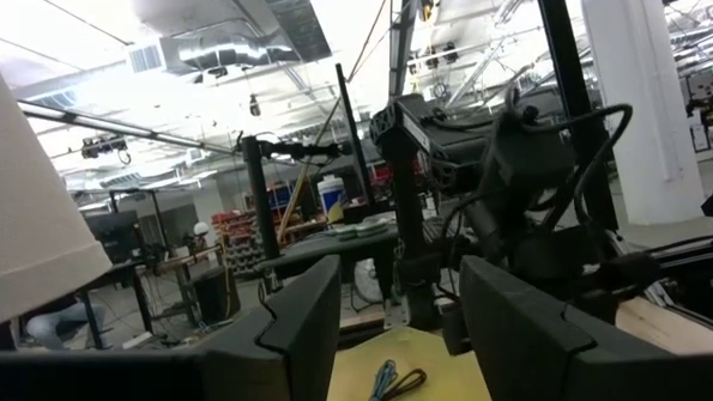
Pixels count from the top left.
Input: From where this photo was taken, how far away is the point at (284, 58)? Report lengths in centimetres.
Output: Approx. 392.8 centimetres
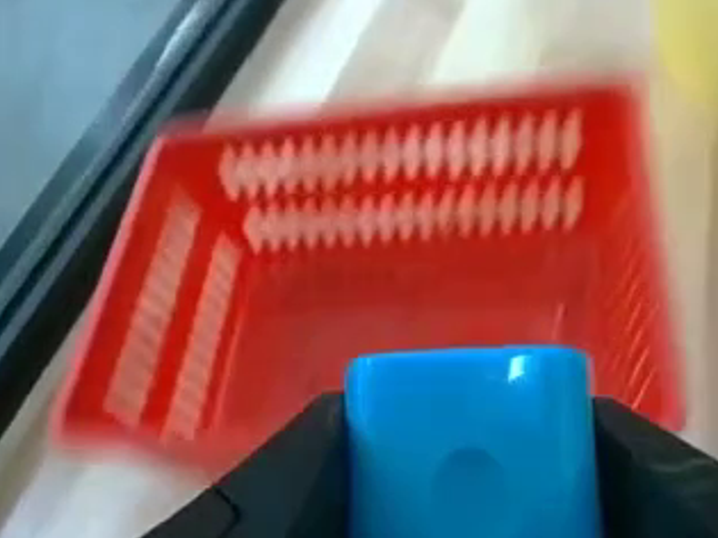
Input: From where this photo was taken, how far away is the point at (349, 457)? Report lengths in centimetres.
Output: Approx. 8.9 centimetres
